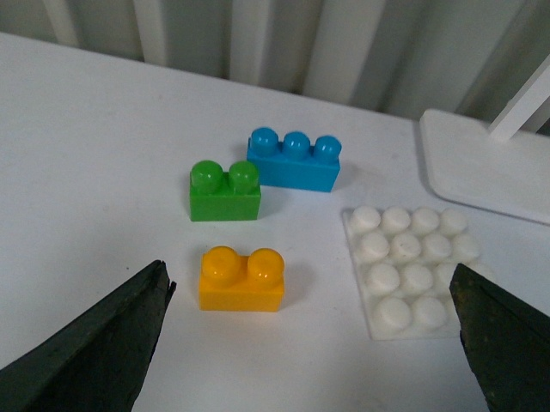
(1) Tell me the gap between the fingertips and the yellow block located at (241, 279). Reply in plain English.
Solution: Approximately 15.6cm.
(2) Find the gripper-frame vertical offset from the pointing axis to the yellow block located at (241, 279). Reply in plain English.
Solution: Go 10.2cm down.
